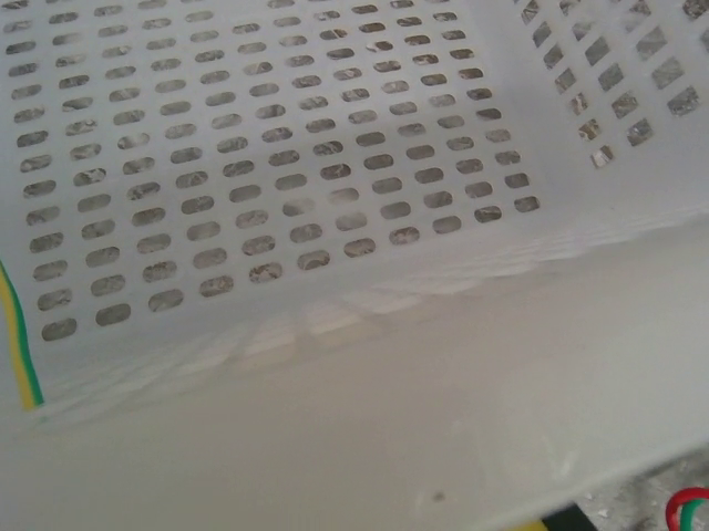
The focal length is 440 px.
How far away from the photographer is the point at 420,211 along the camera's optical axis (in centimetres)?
15.1

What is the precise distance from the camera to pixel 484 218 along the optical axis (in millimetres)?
153

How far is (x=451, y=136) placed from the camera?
0.160 meters

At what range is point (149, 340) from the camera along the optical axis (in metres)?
0.142

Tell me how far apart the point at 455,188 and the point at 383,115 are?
0.038 m

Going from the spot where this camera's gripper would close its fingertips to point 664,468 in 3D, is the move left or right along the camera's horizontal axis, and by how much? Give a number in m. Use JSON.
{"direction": "right", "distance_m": 0.098}

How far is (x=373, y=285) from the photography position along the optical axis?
0.485 ft

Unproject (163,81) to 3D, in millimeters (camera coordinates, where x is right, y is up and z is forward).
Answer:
(-71, 67, 155)

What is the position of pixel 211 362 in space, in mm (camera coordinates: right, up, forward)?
(-48, -31, 141)

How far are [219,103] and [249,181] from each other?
0.108 ft

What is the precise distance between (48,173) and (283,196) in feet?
0.255

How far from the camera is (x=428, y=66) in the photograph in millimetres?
168

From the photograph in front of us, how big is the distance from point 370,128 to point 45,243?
4.51 inches

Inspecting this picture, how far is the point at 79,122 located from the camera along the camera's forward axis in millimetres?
148

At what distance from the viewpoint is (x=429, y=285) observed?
15.1cm

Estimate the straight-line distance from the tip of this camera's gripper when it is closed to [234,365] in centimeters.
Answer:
6.3

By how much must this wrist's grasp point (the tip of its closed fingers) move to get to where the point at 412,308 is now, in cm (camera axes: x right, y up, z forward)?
(1.7, 2.1, 5.7)

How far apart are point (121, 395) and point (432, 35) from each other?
0.173 metres

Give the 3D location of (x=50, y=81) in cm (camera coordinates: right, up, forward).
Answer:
(-10.9, 6.5, 15.1)

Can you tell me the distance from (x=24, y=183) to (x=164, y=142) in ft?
0.150

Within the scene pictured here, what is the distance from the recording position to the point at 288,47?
0.538 ft

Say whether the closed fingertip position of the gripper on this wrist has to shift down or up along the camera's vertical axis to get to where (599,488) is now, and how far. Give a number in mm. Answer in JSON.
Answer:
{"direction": "down", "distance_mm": 34}
